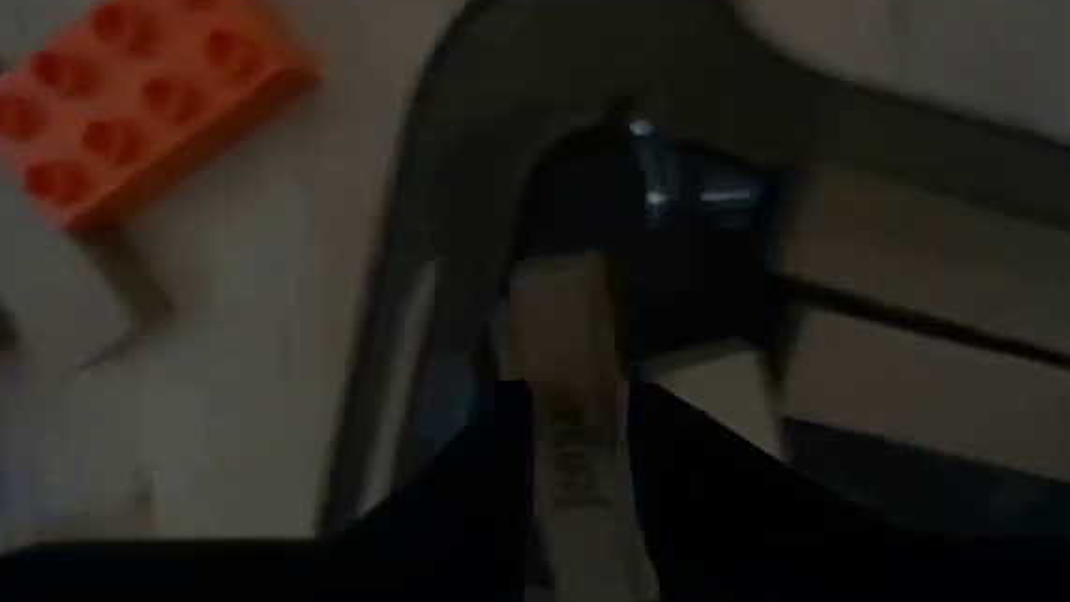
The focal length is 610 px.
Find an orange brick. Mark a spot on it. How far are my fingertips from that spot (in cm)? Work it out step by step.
Where the fingertips would meet: pixel (585, 410), depth ~ 11.0 cm
Orange brick: pixel (147, 85), depth ~ 12.1 cm
Forward = object depth - fingertip depth = 12.1 - 11.0 = 1.1 cm
Right of the fingertips ~ -8.7 cm
Down from the fingertips ~ -6.3 cm
Total distance = sqrt(forward**2 + right**2 + down**2) = sqrt(1.1**2 + (-8.7)**2 + (-6.3)**2) = 10.8 cm
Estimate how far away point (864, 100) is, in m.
0.136
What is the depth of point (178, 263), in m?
0.151
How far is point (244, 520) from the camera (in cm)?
16.5
